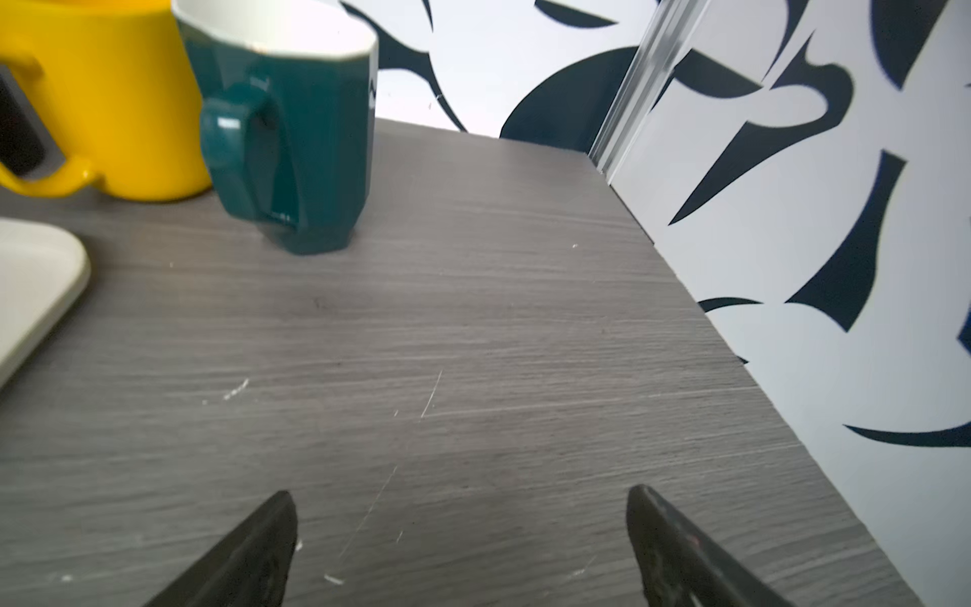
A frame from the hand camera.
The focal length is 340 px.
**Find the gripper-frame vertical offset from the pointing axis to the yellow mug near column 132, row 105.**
Move 9.6 cm up.

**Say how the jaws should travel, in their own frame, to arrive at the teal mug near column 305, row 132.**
Go 7.1 cm left, 8.4 cm up and 11.3 cm forward.

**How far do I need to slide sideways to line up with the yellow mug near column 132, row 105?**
It comes to 16.9 cm left.

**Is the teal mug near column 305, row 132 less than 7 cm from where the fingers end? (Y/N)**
N.

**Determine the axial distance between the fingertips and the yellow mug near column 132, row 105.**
It's 14.1 cm.

